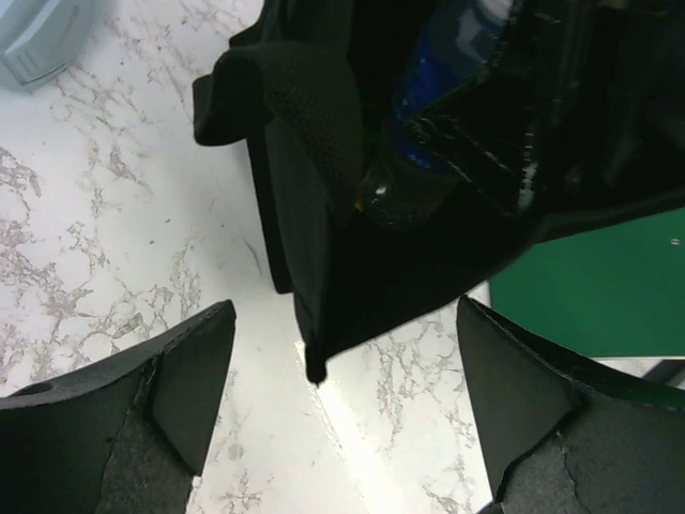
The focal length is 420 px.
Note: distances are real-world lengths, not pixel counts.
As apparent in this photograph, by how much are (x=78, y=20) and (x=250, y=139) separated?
0.157 metres

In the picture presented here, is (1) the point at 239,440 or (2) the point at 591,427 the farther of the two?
(1) the point at 239,440

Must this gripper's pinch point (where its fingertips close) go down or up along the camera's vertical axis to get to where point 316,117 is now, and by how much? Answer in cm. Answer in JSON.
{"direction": "up", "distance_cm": 6.4}

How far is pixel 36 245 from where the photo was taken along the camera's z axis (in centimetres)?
32.6

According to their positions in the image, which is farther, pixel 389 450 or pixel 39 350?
pixel 389 450

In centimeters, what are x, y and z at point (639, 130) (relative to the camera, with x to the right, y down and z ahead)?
(10.0, -4.4, 14.2)

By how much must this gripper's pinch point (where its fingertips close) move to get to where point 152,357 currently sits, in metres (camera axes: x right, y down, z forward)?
(-0.042, 0.003, -0.056)

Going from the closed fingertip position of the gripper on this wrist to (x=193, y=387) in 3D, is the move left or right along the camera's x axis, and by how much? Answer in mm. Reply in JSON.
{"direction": "left", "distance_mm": 39}

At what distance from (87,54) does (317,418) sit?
1.252 ft

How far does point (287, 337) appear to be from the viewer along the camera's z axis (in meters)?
0.377

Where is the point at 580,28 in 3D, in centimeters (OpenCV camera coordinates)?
(6.3, -6.2, 11.2)

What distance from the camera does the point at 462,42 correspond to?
0.588 feet

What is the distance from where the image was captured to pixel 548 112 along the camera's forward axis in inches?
5.20

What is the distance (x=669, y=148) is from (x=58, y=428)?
0.192 metres

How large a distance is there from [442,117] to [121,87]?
0.323m

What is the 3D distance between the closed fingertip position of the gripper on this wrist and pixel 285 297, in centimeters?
24.1

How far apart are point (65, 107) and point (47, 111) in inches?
0.55

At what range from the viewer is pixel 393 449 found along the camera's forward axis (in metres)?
0.389

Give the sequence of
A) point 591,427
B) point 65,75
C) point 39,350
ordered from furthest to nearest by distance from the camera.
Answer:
point 65,75
point 39,350
point 591,427

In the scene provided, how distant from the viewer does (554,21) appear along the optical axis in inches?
4.44

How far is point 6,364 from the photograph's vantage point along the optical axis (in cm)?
30.5

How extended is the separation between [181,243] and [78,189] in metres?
0.092

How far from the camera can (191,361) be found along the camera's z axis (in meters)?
0.108

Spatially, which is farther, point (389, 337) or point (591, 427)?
point (389, 337)

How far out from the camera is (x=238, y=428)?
349 millimetres

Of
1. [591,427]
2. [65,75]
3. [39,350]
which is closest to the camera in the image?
[591,427]

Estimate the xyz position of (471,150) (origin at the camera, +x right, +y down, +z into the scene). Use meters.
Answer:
(0.052, -0.046, 0.176)
